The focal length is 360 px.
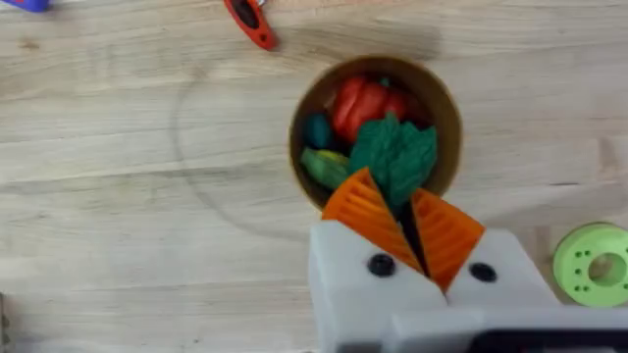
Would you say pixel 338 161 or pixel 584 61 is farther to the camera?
pixel 584 61

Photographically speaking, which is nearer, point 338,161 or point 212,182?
point 338,161

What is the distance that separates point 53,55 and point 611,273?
64.1 centimetres

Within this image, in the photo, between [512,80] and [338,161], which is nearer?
[338,161]

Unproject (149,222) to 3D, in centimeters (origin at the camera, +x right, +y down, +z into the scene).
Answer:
(-18.5, 4.8, 41.0)

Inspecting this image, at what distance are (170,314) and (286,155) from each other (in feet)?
0.789

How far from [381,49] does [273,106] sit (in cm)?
12.4

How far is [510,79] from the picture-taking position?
0.358 m

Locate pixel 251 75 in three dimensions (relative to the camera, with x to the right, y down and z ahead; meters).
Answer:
(-0.062, -0.109, 0.373)

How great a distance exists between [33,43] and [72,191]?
0.163 metres

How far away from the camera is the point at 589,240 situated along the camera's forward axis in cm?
36.6

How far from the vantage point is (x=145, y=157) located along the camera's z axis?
15.61 inches

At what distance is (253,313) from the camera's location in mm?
424

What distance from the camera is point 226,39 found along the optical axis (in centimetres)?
36.9

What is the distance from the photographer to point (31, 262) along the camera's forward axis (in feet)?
1.407

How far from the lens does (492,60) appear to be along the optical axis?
1.168ft

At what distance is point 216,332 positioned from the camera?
0.432 meters

